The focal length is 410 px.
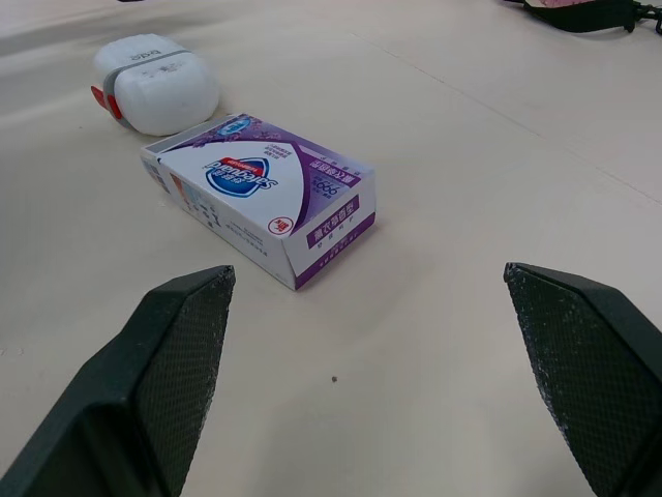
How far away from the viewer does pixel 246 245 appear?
18.4 centimetres

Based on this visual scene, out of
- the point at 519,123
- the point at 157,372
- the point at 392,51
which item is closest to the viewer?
the point at 157,372

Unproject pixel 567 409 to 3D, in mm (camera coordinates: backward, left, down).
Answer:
(-76, -45, 31)

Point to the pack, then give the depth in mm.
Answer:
[264,191], 180 mm

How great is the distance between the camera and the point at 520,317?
96mm

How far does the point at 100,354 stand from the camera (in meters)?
0.06

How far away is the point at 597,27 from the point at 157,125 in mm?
400

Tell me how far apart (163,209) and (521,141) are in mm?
213

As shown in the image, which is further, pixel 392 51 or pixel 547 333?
pixel 392 51

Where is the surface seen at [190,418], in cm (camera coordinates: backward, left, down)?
(-7.4, 2.6, 3.1)

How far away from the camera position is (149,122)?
25.5 cm

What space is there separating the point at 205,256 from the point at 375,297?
0.279 feet

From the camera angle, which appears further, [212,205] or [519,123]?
[519,123]

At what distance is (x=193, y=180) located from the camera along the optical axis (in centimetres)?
18.8

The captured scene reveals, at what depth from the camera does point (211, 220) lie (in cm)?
19.9

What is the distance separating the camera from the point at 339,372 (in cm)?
14.6

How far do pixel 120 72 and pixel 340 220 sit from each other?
0.18 meters

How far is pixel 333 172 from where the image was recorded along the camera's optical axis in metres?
0.19

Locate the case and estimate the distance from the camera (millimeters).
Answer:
(156, 82), 249 millimeters
